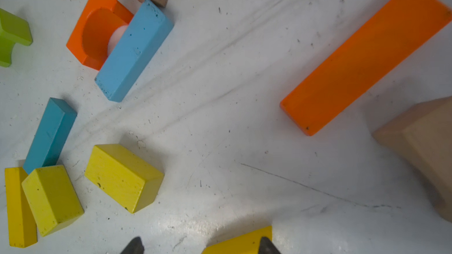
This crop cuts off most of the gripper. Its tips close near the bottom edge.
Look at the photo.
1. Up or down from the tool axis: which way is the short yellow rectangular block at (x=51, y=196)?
down
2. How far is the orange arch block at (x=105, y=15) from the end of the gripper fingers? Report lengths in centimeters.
19.0
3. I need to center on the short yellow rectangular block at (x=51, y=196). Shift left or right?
left
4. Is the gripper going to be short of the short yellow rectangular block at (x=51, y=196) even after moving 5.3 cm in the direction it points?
Yes.
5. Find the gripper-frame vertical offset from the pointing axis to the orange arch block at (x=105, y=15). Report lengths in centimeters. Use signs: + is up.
10.1
